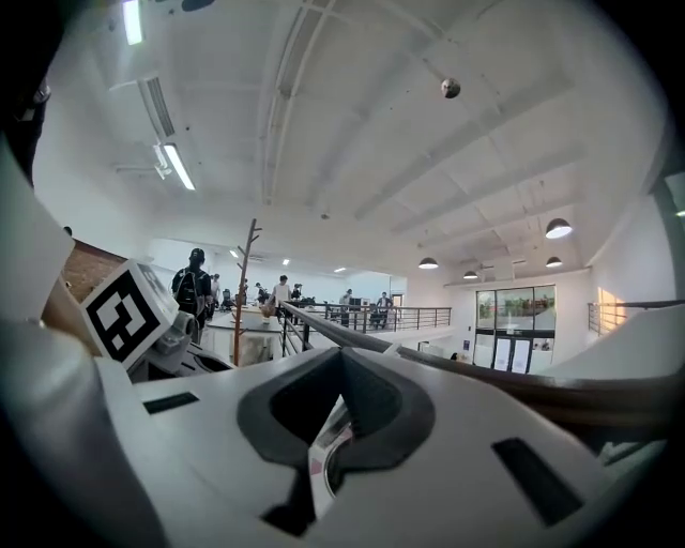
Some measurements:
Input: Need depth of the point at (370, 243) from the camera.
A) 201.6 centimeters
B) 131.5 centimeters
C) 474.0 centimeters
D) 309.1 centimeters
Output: C
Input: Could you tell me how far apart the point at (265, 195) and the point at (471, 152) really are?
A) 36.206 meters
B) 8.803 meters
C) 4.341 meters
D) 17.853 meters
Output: C
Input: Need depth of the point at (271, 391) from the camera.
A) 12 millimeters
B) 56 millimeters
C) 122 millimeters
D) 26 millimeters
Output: B
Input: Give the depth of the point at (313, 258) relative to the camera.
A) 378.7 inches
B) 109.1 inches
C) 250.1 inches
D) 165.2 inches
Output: D
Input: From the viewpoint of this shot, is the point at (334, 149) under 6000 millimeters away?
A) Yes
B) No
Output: A
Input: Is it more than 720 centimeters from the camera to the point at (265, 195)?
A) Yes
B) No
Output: B
